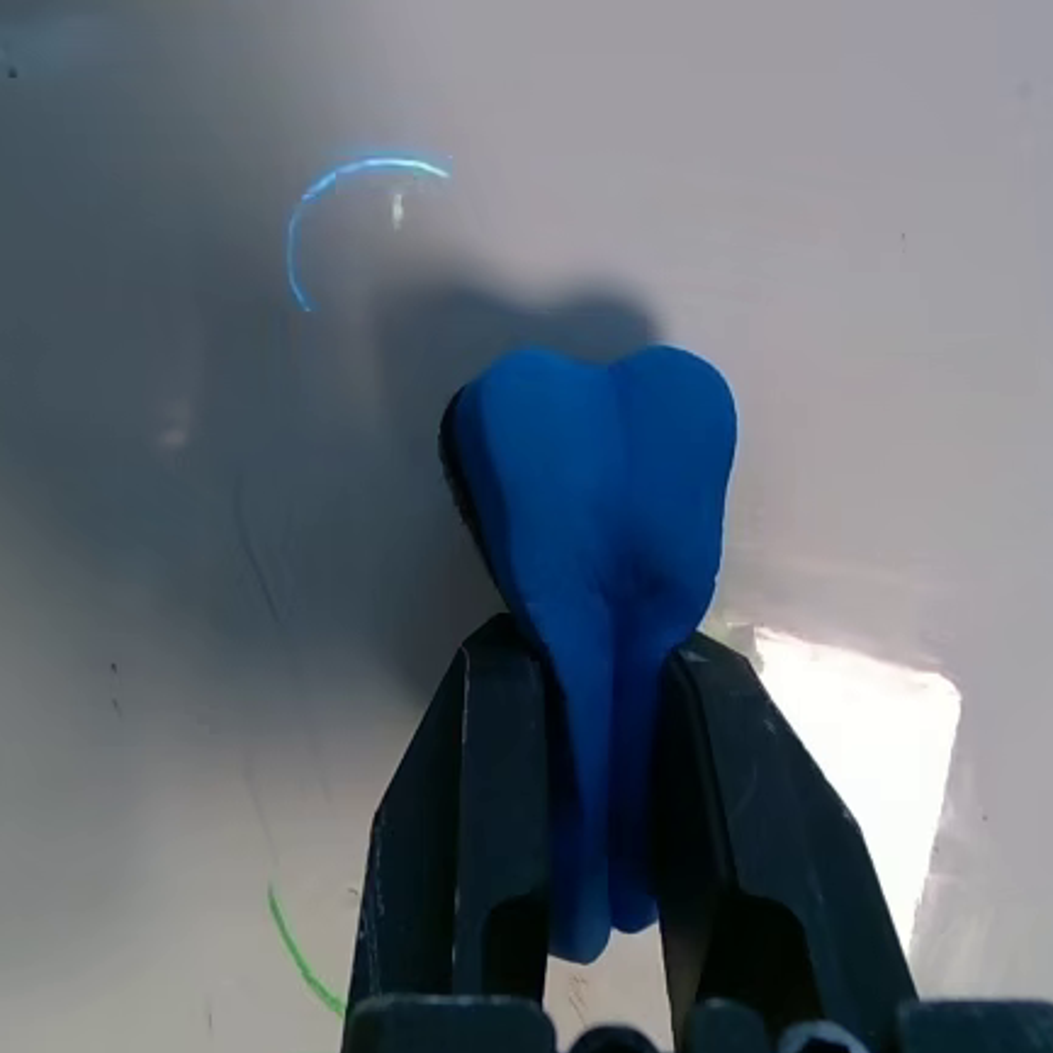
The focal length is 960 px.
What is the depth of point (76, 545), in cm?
13.6
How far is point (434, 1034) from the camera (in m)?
0.06
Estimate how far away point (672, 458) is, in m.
0.11
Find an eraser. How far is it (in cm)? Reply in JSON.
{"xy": [597, 526], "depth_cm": 11.1}
